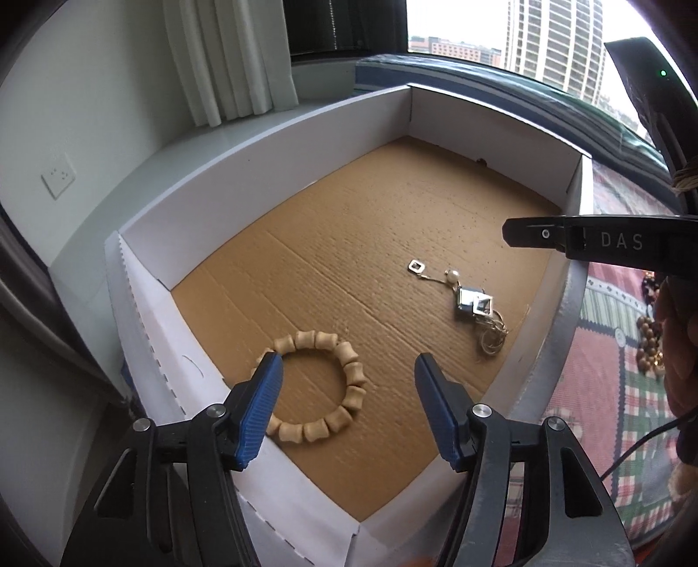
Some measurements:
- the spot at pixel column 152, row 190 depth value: 43.5 centimetres.
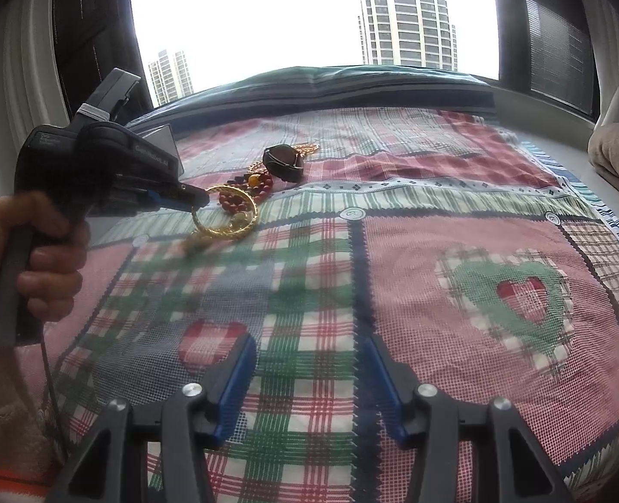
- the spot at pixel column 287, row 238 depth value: 23.0 centimetres.
